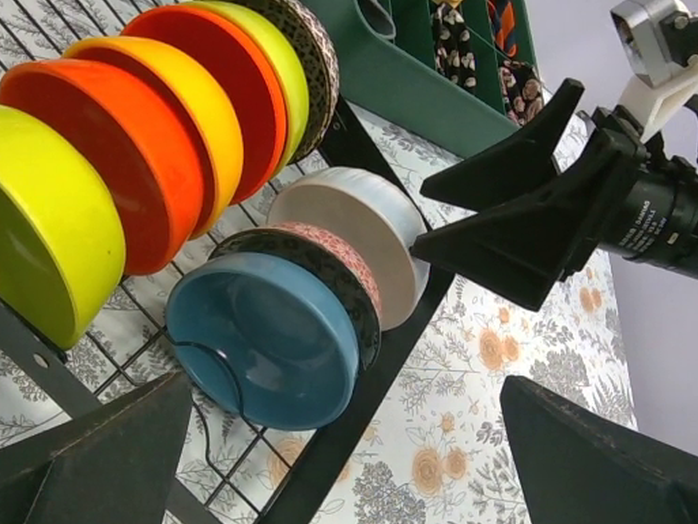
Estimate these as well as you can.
can u tell if the green plastic divided tray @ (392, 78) is left or right of gripper

Right.

Do we move right or left to line up with the lime-yellow bowl @ (23, 210)?

Left.

Tell the distance of the fingers tips to the white bowl @ (353, 203). Roughly is fine.

190 mm.

The blue bowl @ (253, 308) sideways from the fingers: how far? Roughly is fine.

Left 58 mm.

Can you tell how far the blue bowl @ (253, 308) is from the camera? Roughly is fine.

325 mm.

What's the camera depth reading for the green plastic divided tray? Roughly is fine.

476 mm.

